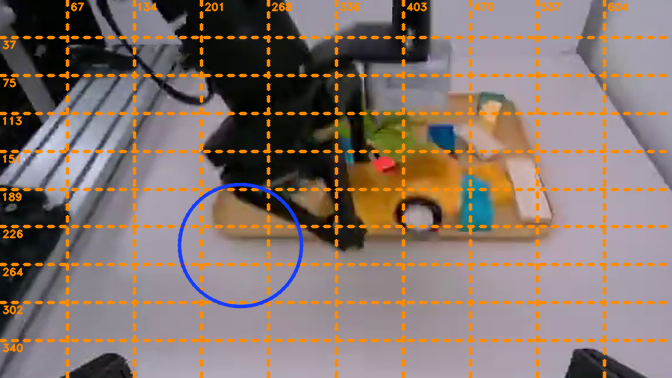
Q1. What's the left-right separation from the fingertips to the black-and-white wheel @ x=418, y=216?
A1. Maybe 74 mm to the right.

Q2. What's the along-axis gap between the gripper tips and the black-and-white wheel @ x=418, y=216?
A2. Looks like 366 mm.

